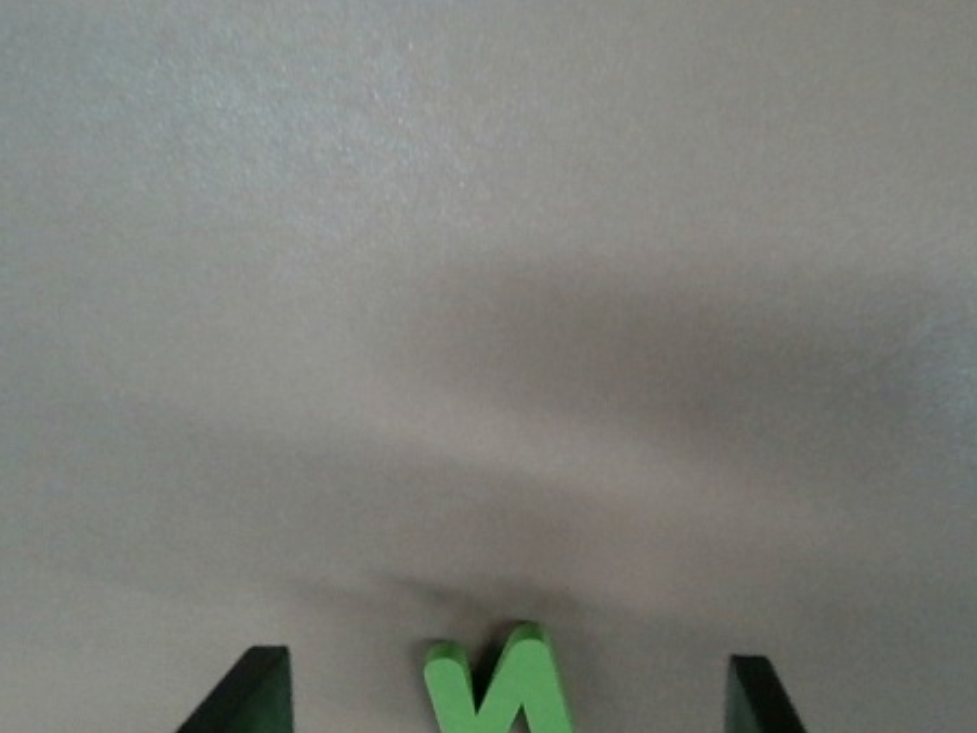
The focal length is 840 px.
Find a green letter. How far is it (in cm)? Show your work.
Position in the image: (475, 731)
Endpoints: (435, 717), (562, 687)
Apparent size = √((562 - 435)² + (717 - 687)²) = 130 px
Real size ≈ 3.1 cm
Distance = focal length × real size / apparent size = 840 × 3.1 / 130 = 20.0 cm
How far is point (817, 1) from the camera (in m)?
0.176
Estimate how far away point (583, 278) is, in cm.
18.6
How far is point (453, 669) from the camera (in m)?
0.193
